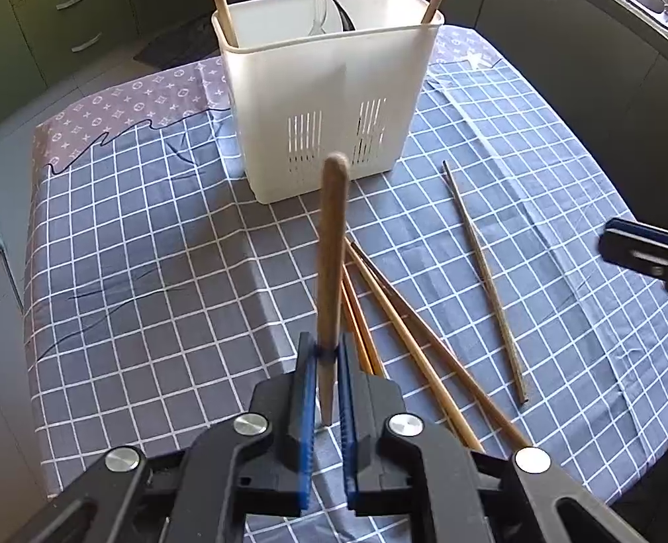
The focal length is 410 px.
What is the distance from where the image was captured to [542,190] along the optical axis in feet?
1.21

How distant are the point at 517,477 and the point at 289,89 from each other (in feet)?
0.76

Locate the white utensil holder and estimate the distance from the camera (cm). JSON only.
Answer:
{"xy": [328, 98], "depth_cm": 24.9}

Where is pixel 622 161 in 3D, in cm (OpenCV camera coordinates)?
(65.6, -23.7, 72.8)

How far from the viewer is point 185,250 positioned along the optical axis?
0.31 meters

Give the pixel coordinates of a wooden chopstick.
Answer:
(332,263)

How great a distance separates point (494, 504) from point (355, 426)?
0.03m

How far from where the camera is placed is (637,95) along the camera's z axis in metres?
0.60

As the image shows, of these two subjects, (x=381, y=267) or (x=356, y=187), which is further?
(x=356, y=187)

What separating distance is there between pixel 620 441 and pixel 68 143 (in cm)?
60.8

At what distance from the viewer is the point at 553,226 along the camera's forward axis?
348mm

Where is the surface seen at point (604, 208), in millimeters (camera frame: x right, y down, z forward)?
(291, -63, 365)

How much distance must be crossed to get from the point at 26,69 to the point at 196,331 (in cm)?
165.6

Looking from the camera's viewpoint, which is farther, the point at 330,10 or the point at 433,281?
the point at 433,281

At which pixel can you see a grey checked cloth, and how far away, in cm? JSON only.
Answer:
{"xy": [143, 263], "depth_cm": 30.6}

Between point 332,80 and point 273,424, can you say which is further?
point 332,80

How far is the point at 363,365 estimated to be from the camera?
27.9 centimetres

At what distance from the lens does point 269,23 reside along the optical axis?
0.23m

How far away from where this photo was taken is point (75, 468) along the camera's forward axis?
0.23m

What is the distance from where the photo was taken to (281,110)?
244 mm
